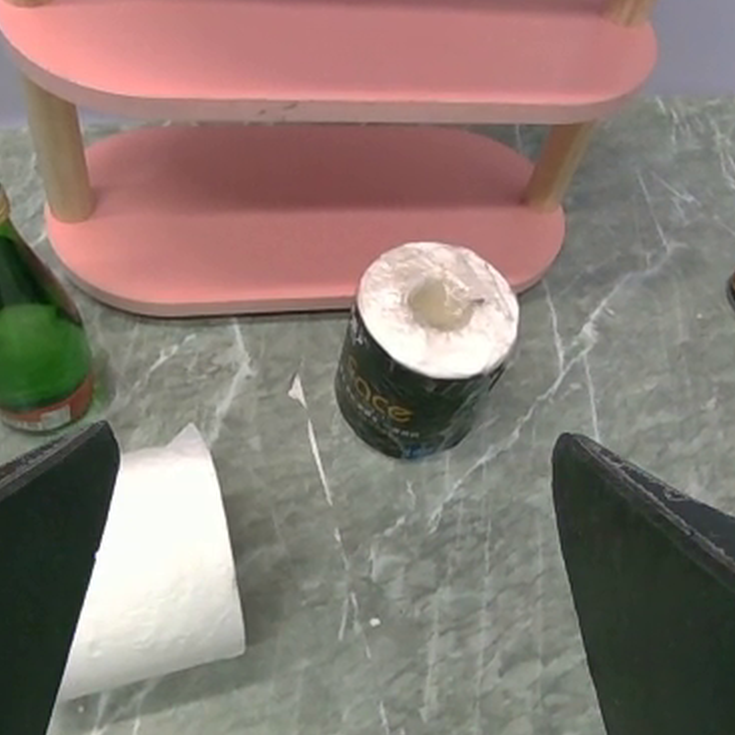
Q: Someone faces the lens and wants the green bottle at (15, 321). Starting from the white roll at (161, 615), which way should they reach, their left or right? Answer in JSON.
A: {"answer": "right"}
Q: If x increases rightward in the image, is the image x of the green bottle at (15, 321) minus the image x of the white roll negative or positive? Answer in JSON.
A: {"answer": "negative"}
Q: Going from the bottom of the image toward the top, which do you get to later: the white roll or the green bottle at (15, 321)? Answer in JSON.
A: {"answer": "the green bottle"}
